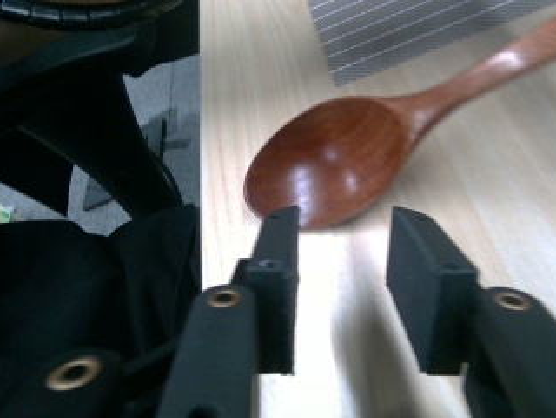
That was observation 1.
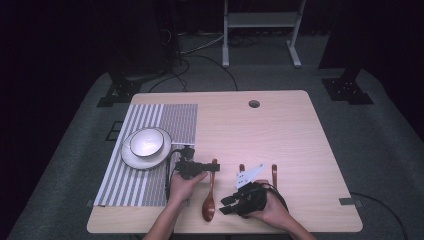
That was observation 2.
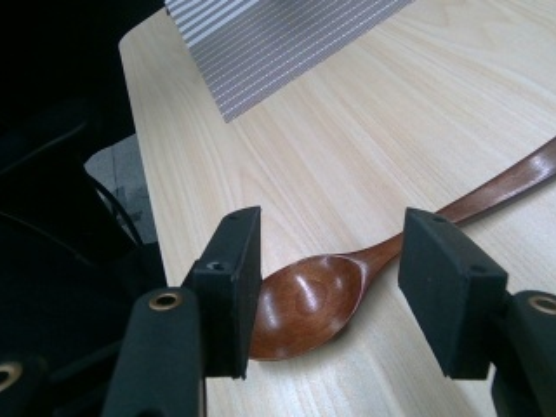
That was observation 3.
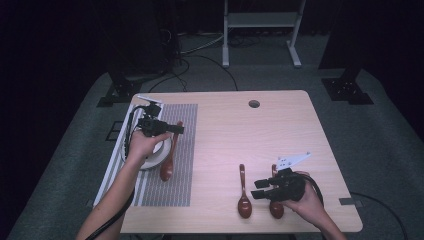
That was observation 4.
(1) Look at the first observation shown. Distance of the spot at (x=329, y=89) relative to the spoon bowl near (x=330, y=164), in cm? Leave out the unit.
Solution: 6.2
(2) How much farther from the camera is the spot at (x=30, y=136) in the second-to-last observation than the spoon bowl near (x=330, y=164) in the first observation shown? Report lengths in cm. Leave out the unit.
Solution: 26.1
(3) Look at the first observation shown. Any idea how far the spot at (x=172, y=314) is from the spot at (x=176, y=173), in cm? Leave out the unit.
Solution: 102.1
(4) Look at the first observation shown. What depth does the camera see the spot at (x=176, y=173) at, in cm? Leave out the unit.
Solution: 123.9
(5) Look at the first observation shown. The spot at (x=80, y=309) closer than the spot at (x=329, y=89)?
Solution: No.
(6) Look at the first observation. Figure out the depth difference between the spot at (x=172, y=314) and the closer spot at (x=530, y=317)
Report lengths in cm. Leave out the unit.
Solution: 20.9
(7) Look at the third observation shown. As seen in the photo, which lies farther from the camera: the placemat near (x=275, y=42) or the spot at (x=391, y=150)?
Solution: placemat near (x=275, y=42)
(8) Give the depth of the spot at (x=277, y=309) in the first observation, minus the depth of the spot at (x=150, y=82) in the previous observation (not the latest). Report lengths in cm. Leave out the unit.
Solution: -31.4
